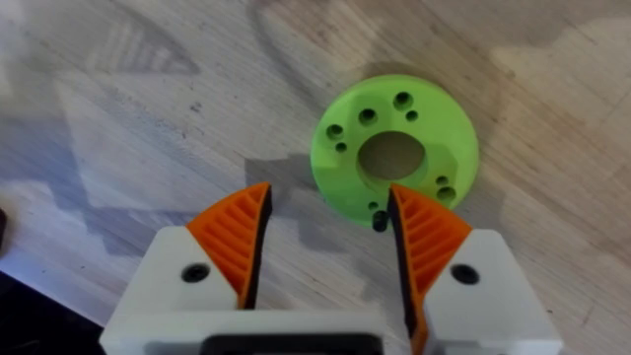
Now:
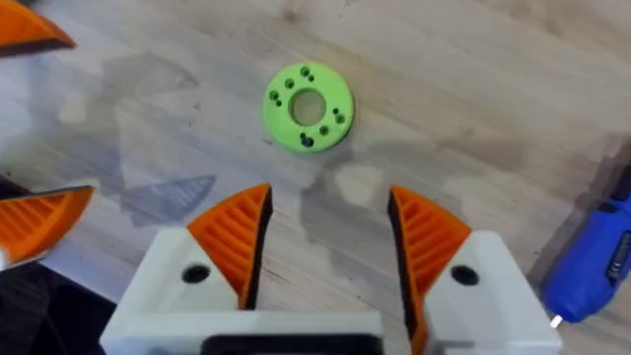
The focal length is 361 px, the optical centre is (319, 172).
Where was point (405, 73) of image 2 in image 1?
[589, 121]
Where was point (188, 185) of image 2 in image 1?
[181, 219]
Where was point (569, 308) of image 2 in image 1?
out of view
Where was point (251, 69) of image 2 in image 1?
[298, 60]
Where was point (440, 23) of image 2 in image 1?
out of view
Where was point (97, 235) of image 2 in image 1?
[59, 250]
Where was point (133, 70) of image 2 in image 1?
[79, 22]
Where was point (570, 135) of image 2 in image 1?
out of view
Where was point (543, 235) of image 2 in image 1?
out of view
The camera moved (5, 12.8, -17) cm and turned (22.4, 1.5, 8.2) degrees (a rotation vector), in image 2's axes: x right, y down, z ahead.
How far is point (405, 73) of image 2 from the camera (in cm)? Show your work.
Same point in image 1: (589, 121)
Lens distortion: small
With the camera's turn undone = (589, 121) rotated by (-22.4, -1.5, -8.2) degrees = (575, 226)
Shift in x = 575 - 405 = 170 px
Pixels from centre = 575 - 319 = 256 px
Depth = (focal length * move right - pixels from centre * move ahead) / shift = (361 * 5 - 256 * (-17)) / 170 = (1805 - (-4352)) / 170 = 6157 / 170 = 36.2 cm
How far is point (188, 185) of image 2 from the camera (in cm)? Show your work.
Same point in image 1: (181, 219)
Lens distortion: small
With the camera's turn undone = (181, 219) rotated by (-22.4, -1.5, -8.2) degrees = (168, 405)
Shift in y = 405 - 185 = 220 px
Pixels from centre = 405 - 172 = 233 px
Depth = (focal length * move down - pixels from centre * move ahead) / shift = (361 * 12.8 - 233 * (-17)) / 220 = (4620.8 - (-3961)) / 220 = 8581.8 / 220 = 39.0 cm
